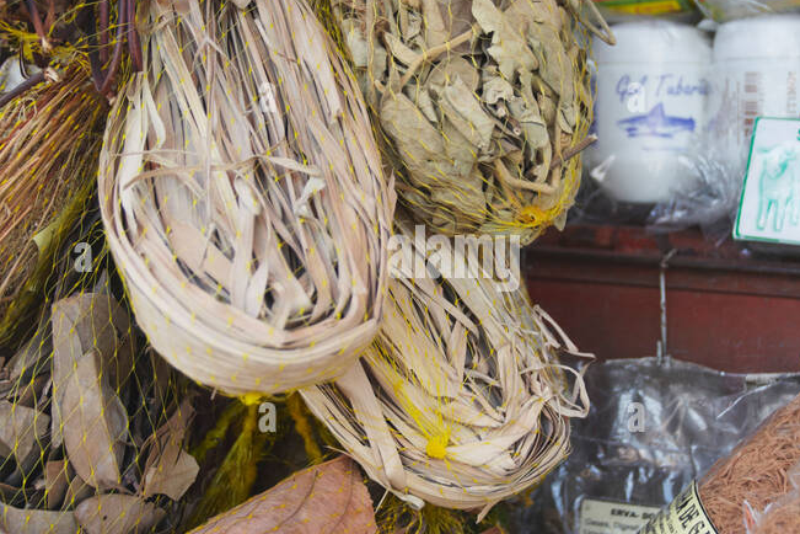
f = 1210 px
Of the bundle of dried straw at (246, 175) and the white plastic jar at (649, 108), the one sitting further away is the white plastic jar.
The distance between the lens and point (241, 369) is sixteen inches.
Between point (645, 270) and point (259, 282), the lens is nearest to point (259, 282).
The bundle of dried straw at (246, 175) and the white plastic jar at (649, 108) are twelve inches apart.
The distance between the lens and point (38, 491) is twenty inches.
